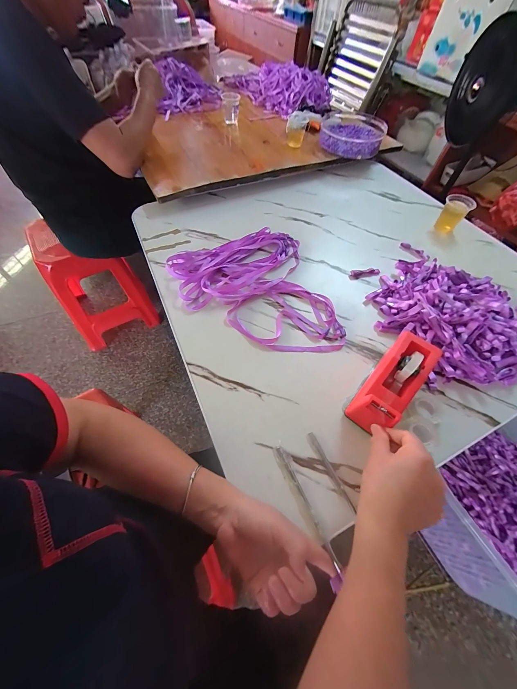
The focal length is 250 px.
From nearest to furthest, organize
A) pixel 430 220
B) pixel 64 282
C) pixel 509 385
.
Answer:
pixel 509 385 → pixel 430 220 → pixel 64 282

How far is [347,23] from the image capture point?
169.6 centimetres

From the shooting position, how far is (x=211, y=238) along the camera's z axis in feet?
1.955

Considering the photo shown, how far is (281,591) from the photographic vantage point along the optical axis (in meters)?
0.231

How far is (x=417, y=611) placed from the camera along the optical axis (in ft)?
2.632

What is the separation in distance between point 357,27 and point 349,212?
2.071 meters

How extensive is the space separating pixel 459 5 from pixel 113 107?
1554mm

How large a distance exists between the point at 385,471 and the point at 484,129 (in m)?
1.390

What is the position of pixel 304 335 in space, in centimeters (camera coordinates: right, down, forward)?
(8.4, -1.6, 44.9)

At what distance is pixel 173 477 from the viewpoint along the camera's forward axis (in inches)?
11.19

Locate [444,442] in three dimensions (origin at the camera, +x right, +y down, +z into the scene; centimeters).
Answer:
(26.7, 14.1, 35.6)

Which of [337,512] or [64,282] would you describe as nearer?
[337,512]

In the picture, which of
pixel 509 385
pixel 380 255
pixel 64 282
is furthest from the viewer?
pixel 64 282

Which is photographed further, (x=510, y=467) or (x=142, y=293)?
(x=142, y=293)

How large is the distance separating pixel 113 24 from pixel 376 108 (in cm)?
155.5

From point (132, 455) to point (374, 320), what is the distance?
0.449 m

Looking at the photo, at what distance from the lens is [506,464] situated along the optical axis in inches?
26.54

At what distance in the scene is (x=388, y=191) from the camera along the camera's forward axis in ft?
2.419

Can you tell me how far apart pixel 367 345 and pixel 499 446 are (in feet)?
2.052

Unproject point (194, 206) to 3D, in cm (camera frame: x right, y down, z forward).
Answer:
(-17.3, -37.5, 67.4)

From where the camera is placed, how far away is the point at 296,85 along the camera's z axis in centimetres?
92.5

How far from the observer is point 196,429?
1.062m

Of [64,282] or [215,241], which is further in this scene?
[64,282]
